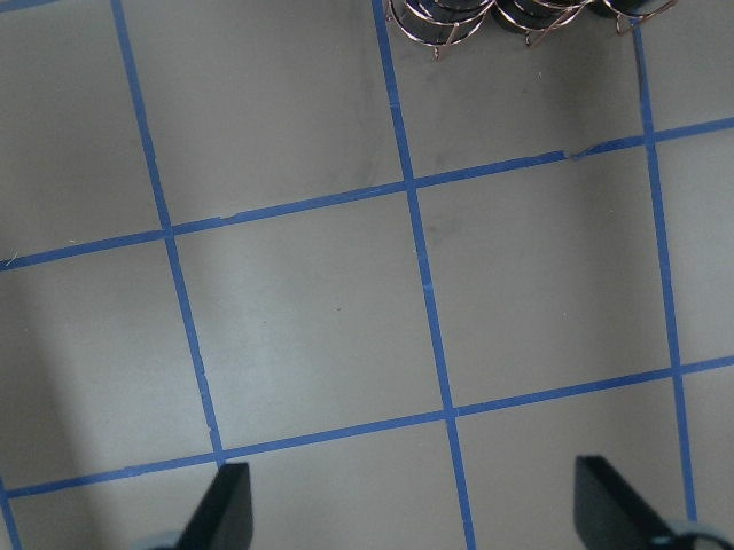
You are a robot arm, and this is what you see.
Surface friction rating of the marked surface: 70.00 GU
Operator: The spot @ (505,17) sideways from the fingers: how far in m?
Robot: right by 0.105 m
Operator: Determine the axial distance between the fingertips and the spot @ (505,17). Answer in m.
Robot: ~0.323 m
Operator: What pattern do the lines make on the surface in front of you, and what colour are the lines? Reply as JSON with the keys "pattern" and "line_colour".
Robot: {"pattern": "grid", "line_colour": "blue"}
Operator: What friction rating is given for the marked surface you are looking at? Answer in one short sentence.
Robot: The marked surface's friction rating is 70.00 GU.
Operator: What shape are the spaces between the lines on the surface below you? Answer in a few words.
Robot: Four-sided, roughly square
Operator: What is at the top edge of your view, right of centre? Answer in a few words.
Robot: A rounded, copper-coloured wire rack or holder
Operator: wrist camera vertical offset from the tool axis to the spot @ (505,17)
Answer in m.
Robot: up by 0.253 m
